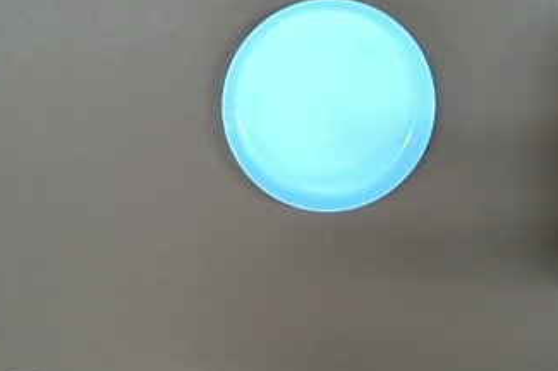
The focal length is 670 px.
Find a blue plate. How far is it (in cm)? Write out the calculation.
Location: (327, 105)
Edge pixels: (222, 105), (436, 105)
Span in pixels = 436 − 222 = 214 px
Real span ≈ 18.8 cm
Depth = focal length × real span / span in pixels = 670 × 18.8 / 214 = 58.9 cm
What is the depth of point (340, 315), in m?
0.635
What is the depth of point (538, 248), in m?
0.628
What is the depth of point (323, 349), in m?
0.641
